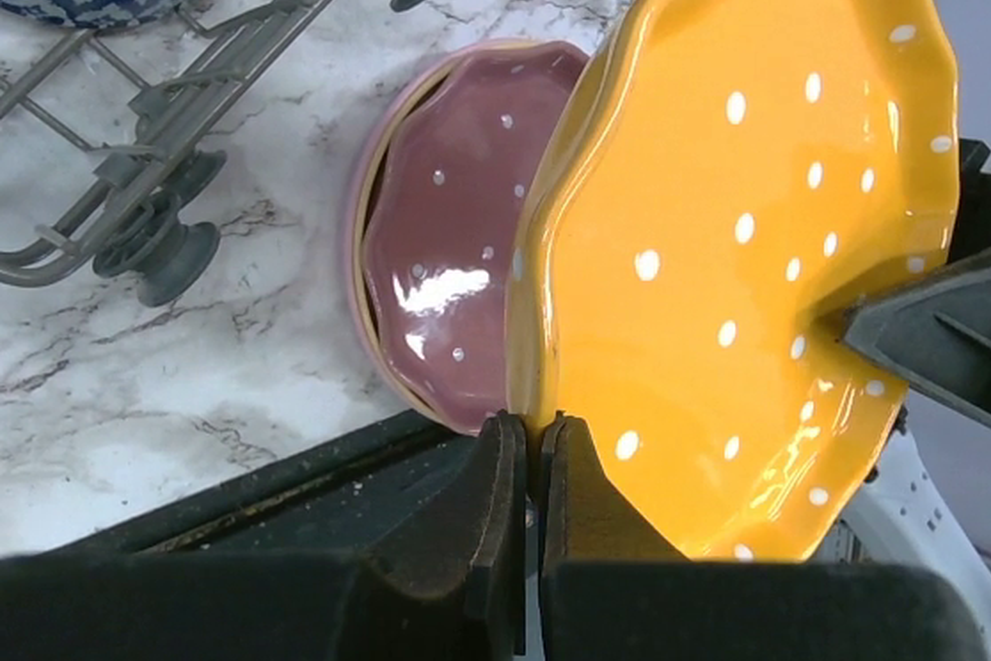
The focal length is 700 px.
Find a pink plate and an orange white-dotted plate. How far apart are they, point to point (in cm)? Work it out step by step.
Pink plate: at (464, 155), depth ≈ 32.0 cm
Orange white-dotted plate: at (748, 173), depth ≈ 19.3 cm
Gap across the image ≈ 10.7 cm
Depth gap = 32.0 - 19.3 = 12.7 cm
Straight-line distance = √(gap across the image² + depth gap²) = √(10.7² + 12.7²) = 16.6 cm
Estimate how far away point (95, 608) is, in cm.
3.2
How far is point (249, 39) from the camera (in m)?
0.205
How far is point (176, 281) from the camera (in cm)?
18.6
